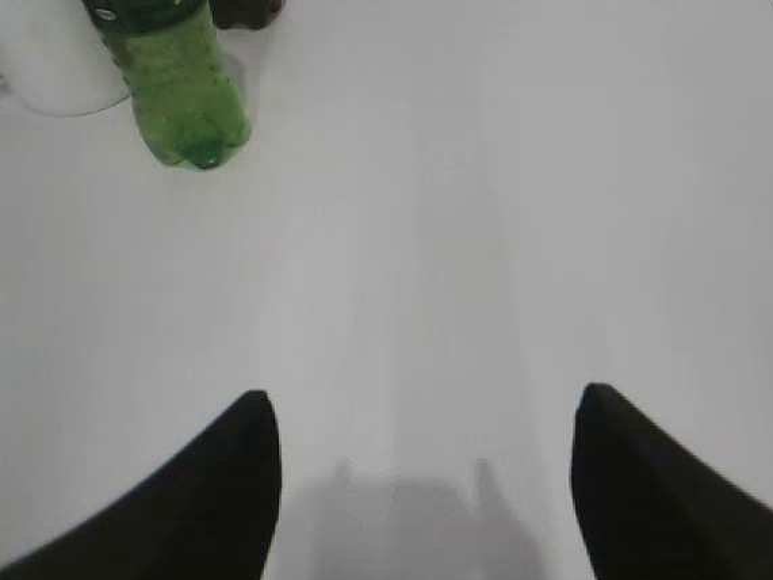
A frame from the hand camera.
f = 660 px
Operator: Which way would a fan aimed from the bottle at (187, 109) at the white mug at (58, 68) push the air, right or left as seen by the camera?
Robot: Left
Operator: Is the white mug at (58, 68)'s pixel x-coordinate greater than half the image width?
Robot: No
Operator: Suppose the bottle at (187, 109) gets flicked horizontally so it crosses the whole picture before leaving. Does it go left or right?
Robot: Right
